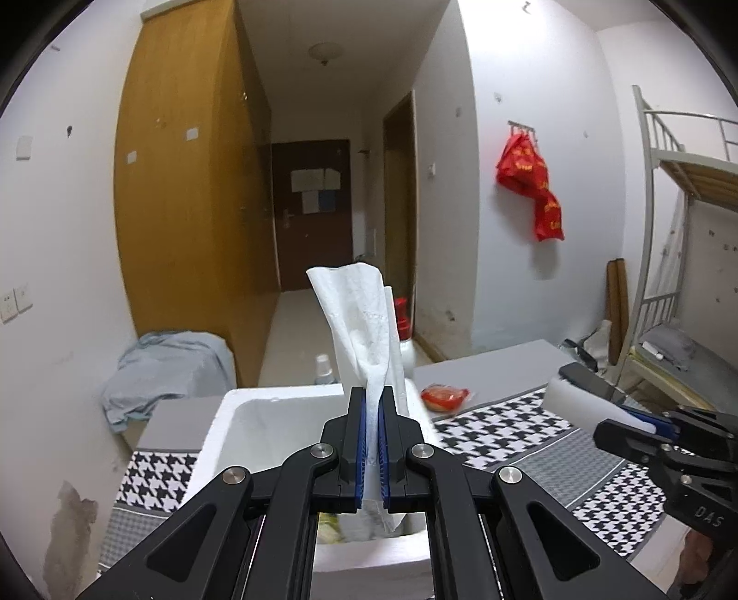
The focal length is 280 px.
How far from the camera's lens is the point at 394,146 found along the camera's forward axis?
2508 mm

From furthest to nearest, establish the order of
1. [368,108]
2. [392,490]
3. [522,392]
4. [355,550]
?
1. [368,108]
2. [522,392]
3. [355,550]
4. [392,490]

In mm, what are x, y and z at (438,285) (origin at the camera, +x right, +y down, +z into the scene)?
(459, -100, 1833)

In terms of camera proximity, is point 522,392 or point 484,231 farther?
point 484,231

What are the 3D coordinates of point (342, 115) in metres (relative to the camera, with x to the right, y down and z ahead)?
(-0.360, -2.512, 3.268)

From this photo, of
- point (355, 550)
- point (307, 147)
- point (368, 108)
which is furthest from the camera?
point (307, 147)

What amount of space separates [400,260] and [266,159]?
1.979m

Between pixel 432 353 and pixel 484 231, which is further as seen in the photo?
pixel 432 353

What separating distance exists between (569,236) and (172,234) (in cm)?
223.9

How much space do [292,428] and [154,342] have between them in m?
1.354

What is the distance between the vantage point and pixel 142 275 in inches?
43.28

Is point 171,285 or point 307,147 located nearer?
point 171,285

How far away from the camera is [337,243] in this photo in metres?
3.806

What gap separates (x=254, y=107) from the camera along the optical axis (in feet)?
6.399

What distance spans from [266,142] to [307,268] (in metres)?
1.782

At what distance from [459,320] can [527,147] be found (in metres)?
1.072

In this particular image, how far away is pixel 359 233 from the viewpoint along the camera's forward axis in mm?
3821

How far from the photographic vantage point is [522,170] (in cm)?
113.5

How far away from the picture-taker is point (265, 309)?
248.2 cm

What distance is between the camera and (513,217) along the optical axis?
1338 millimetres

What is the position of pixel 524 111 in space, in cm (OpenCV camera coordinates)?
(86.4, -108.6, 116.1)

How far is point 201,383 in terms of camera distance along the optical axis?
0.987 metres

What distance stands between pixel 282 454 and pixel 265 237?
2887 millimetres
